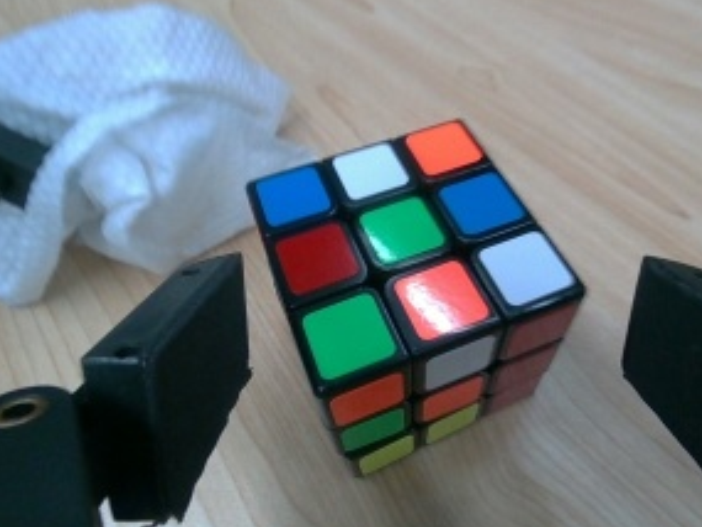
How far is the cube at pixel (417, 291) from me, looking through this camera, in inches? about 4.0 inches
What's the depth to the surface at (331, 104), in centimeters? about 22.7 centimeters
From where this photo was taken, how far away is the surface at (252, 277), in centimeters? about 17.8 centimeters
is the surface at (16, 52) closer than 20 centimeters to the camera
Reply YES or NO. YES
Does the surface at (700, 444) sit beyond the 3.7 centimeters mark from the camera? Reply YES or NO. YES
